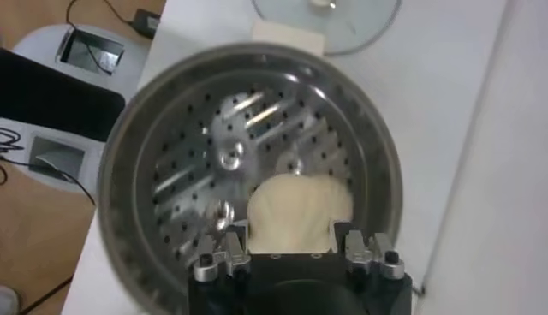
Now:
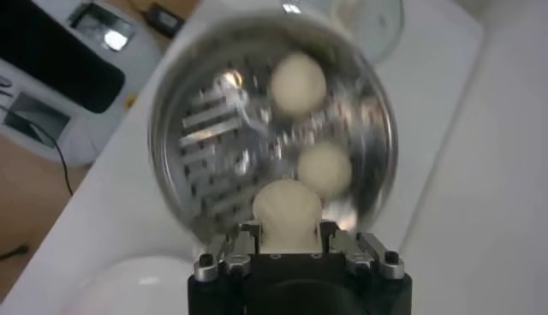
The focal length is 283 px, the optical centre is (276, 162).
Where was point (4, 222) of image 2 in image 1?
[59, 251]
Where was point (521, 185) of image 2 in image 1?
out of view
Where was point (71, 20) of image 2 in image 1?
[60, 54]
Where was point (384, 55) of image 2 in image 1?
[384, 28]
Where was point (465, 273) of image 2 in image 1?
[515, 281]
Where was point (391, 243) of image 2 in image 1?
[423, 245]
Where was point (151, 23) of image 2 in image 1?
[139, 32]
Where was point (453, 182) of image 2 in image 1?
[490, 166]
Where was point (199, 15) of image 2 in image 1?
[162, 37]
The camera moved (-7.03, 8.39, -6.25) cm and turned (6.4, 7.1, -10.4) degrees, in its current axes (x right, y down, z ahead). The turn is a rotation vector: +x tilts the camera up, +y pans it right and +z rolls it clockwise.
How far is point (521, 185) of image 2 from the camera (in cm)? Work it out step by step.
Match in image 1: out of view, so can't triangulate
Estimated depth ≈ 46.9 cm
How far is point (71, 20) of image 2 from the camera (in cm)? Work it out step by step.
Match in image 1: (60, 54)
Lens distortion: small
With the camera's turn undone = (60, 54) rotated by (-6.4, -7.1, 10.4) degrees = (33, 38)
Shift in x = 33 - 71 = -38 px
Pixels from centre = 33 - 276 = -243 px
Depth = (focal length · move right - pixels from centre · move ahead) / shift = (283 · (-7.03) - (-243) · (-6.25)) / (-38) = (-1989.49 - 1518.75) / (-38) = -3508.24 / (-38) = 92.3 cm
